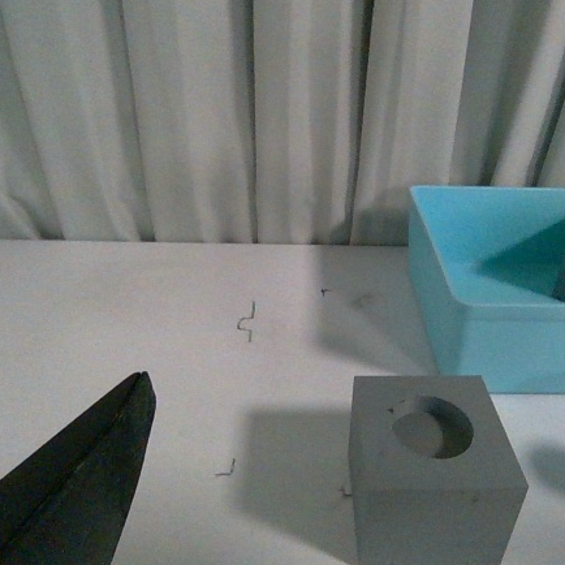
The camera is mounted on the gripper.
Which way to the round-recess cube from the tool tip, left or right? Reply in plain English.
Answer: The side of the gripper that the round-recess cube is on is the right.
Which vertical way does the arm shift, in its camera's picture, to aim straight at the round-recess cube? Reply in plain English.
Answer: In the wrist camera image, pointing straight at the round-recess cube requires the gripper to move down.
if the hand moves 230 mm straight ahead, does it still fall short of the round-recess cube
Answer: no
